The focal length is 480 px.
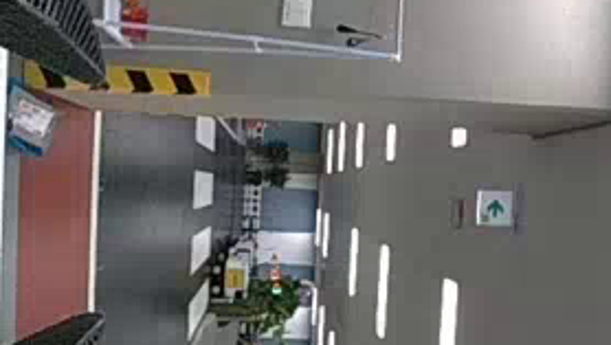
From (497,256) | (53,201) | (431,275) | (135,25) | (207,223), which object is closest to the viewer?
(135,25)

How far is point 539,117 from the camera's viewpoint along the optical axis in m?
2.393

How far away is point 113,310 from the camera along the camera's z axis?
3386mm

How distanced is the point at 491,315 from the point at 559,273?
2.933 feet

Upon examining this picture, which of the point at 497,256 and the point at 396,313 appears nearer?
the point at 497,256

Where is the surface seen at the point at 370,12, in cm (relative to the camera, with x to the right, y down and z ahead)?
(28.1, -69.9, 212.8)

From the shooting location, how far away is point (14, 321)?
205.5 centimetres

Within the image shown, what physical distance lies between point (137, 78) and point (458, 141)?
9.741ft

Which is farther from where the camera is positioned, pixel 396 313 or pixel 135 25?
pixel 396 313

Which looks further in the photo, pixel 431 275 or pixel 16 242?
pixel 431 275

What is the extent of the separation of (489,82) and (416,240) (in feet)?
11.103

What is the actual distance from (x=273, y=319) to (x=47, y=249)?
7.225 meters

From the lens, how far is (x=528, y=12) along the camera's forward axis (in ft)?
7.088

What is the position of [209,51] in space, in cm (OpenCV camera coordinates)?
(-41.3, -51.9, 206.6)

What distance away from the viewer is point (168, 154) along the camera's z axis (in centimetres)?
505.7

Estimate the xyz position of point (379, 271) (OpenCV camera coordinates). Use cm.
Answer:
(109.2, 148.1, 707.7)

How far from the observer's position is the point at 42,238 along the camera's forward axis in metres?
2.295

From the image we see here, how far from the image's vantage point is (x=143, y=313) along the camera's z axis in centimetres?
424.9

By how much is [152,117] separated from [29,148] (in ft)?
7.949

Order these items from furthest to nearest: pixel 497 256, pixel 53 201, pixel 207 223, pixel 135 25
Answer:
pixel 207 223 > pixel 497 256 > pixel 53 201 > pixel 135 25

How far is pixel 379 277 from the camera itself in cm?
702.3

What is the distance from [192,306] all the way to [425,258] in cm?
361.5

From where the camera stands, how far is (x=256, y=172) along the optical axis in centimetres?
1286.4
